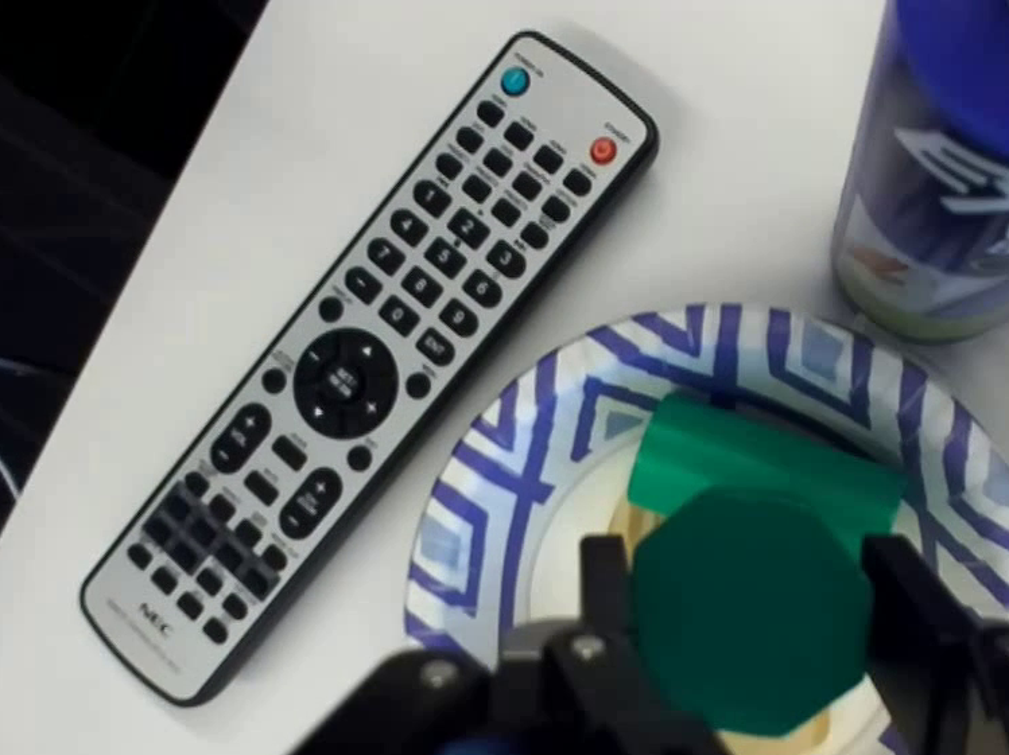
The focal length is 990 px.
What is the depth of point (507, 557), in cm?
26.1
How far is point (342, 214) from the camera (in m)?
0.292
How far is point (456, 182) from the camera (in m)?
0.266
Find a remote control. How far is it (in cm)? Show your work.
Location: (526, 166)
Edge pixels: (125, 664), (600, 75)
Size in pixels = sqrt((600 - 125)**2 + (664 - 75)**2) = 757 px
Actual size ~ 20.7 cm
Depth = focal length * actual size / size in pixels = 990 * 20.7 / 757 = 27.1 cm
